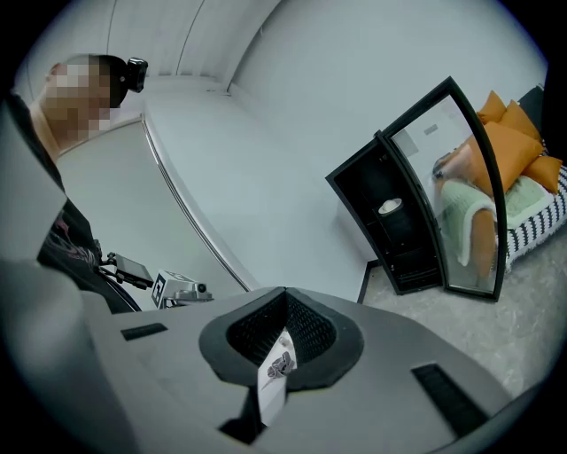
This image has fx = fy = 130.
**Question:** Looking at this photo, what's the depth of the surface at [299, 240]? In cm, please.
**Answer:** 92.9 cm.

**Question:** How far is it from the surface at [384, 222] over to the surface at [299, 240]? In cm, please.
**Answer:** 67.1 cm.

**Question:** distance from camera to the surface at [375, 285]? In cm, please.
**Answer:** 100.9 cm.

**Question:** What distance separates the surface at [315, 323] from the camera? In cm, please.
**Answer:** 6.6 cm.

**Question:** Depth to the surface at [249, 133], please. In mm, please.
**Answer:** 1144 mm.

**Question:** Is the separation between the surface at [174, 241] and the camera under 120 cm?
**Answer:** Yes.

